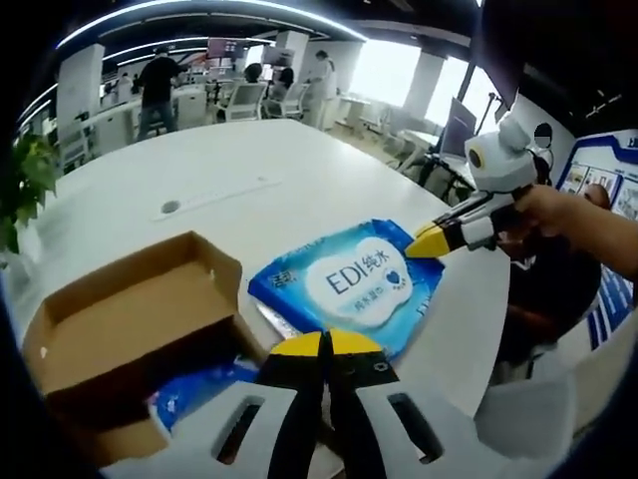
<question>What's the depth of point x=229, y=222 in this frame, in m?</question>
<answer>Roughly 0.333 m</answer>
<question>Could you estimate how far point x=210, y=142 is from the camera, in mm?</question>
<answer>Roughly 578 mm</answer>
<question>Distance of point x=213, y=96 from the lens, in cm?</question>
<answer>Roughly 241.4 cm</answer>
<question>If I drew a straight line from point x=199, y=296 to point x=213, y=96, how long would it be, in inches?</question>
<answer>Roughly 142.5 in</answer>
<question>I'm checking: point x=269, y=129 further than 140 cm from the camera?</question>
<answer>No</answer>
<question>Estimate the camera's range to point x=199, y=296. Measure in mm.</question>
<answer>Roughly 161 mm</answer>
